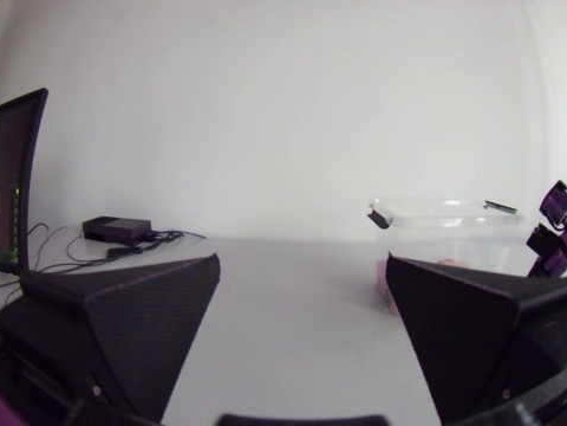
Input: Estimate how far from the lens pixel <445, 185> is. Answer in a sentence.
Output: Pixel <445, 185> is at a depth of 0.742 meters.
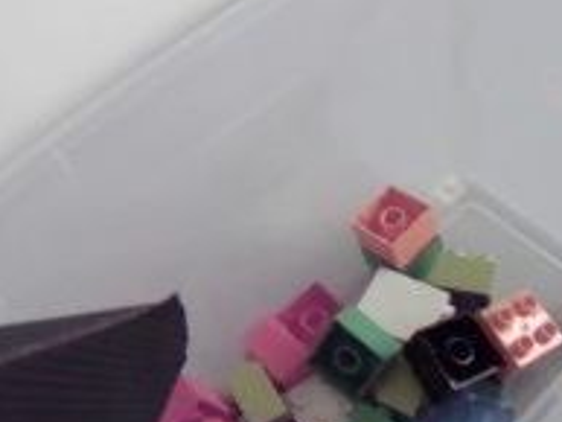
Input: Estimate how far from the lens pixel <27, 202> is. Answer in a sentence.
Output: Pixel <27, 202> is at a depth of 0.221 meters.
